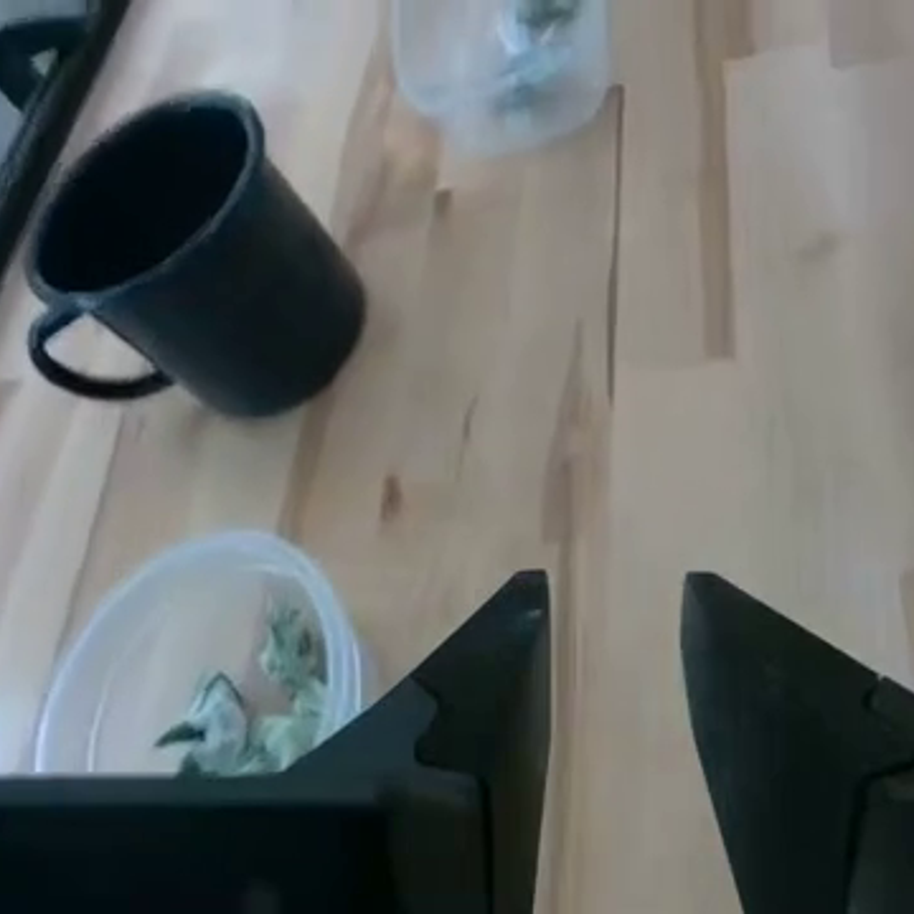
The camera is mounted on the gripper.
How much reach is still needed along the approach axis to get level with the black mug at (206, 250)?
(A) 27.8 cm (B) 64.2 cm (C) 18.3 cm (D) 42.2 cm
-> C
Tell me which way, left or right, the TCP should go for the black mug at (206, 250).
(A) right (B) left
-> B
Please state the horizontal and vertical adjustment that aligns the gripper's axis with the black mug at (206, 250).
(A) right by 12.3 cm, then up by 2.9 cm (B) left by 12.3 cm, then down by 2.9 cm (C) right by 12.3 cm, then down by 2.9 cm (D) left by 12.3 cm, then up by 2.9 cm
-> D
